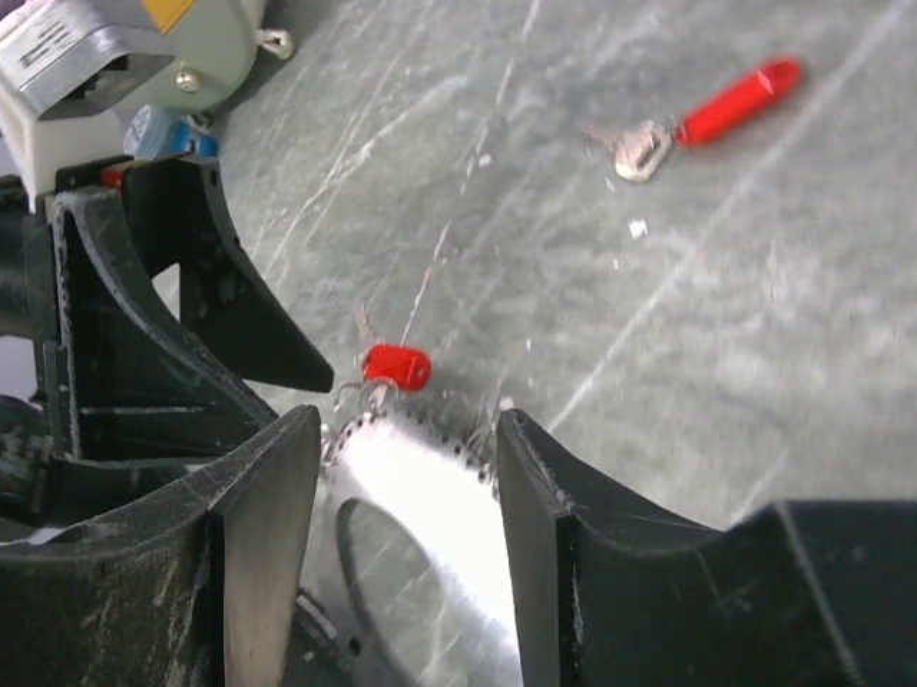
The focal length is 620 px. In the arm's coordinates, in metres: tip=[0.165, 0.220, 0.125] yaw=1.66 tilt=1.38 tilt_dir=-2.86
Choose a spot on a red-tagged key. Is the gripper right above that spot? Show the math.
Red-tagged key: at (773, 78)
Going straight down, the gripper lands at: (647, 488)
Offset right in the image ≈ 0.075 m
Offset up in the image ≈ 0.143 m
Image right, in the arm's axes = (cos(yaw), sin(yaw)) = (cos(1.66), sin(1.66)) = (-0.089, 0.996)
Image up, in the arm's axes = (-sin(yaw), cos(yaw)) = (-0.996, -0.089)
Move = offset right · image right + offset up · image up = 0.075 · (-0.089, 0.996) + 0.143 · (-0.996, -0.089) = (-0.149, 0.062) m
Goal = tip + move = (0.165, 0.220) + (-0.149, 0.062) = (0.016, 0.282) m
Length of the move = √((-0.149)² + 0.062²) = 0.161 m
Lined up (within 0.02 m)? 0.161 ≥ 0.02, so no
